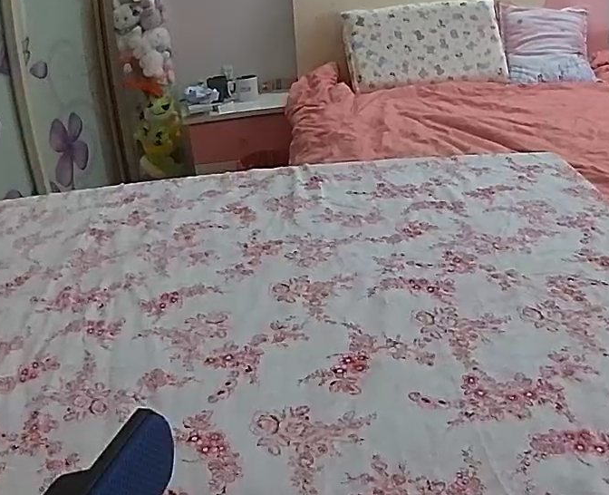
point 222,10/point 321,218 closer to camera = point 321,218
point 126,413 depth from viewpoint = 1.1 feet
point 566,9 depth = 7.2 feet
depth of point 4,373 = 1.2 feet
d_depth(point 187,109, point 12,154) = 2.0 feet
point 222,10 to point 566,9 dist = 5.1 feet
